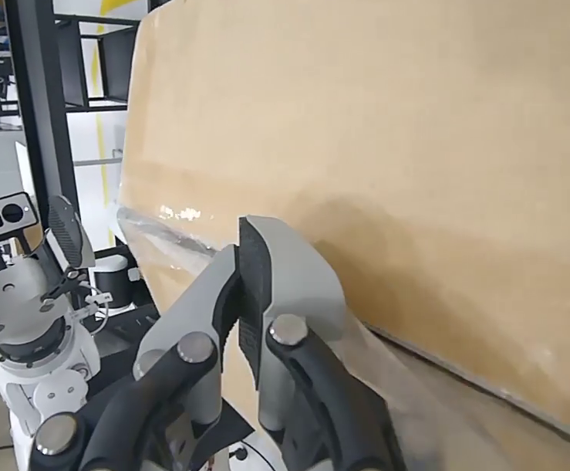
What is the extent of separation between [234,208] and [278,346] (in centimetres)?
8.4

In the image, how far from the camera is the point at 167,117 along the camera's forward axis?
0.20m

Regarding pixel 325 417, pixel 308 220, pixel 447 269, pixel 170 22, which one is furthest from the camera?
pixel 170 22

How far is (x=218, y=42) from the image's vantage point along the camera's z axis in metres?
0.16

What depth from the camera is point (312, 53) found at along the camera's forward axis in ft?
0.40

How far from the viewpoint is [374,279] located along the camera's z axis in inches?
4.42

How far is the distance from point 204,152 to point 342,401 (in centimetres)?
13.0

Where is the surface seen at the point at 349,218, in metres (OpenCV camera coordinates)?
(0.019, -0.004, 0.116)

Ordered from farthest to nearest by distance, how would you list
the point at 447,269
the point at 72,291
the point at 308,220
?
1. the point at 72,291
2. the point at 308,220
3. the point at 447,269

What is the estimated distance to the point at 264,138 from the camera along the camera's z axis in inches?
5.53

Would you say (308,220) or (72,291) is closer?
(308,220)

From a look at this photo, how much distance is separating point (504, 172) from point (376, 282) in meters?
0.04

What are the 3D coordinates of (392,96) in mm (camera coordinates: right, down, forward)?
(29, -37, 103)

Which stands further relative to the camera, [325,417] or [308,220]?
[308,220]

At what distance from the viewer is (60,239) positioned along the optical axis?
264 millimetres

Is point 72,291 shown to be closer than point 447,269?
No

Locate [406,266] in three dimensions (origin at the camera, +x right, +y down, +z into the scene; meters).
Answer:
(0.033, 0.009, 0.105)

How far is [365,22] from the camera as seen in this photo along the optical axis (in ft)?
0.35

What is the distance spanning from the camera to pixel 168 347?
88mm

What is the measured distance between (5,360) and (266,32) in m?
0.35

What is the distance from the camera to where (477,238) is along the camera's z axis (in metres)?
0.09

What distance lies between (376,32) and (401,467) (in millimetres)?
104

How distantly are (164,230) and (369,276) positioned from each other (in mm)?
131
